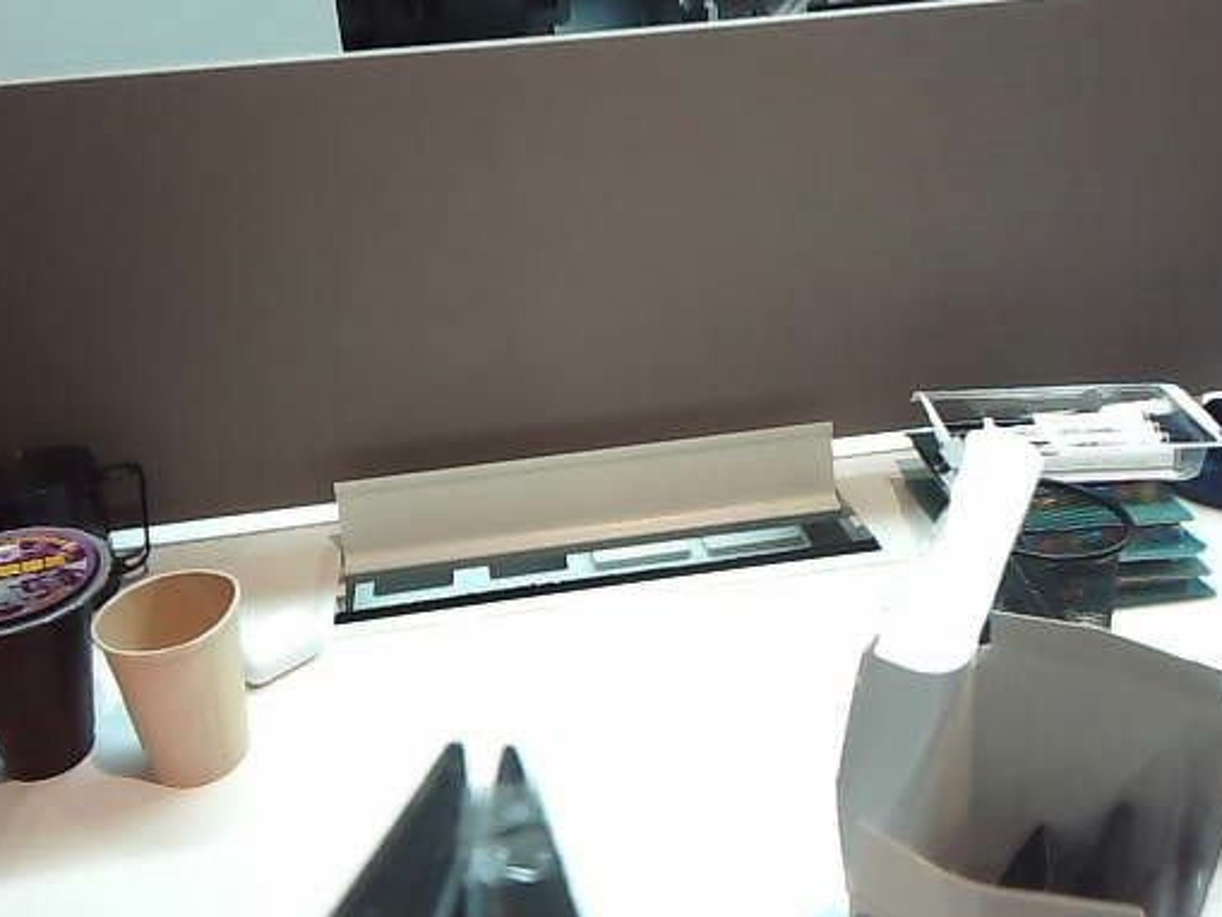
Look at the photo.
width (the paper cup located at (166,632)) (cm)	6
approx. length of the paper cup located at (166,632) (cm)	11
the paper cup located at (166,632) distance from lens (cm)	60
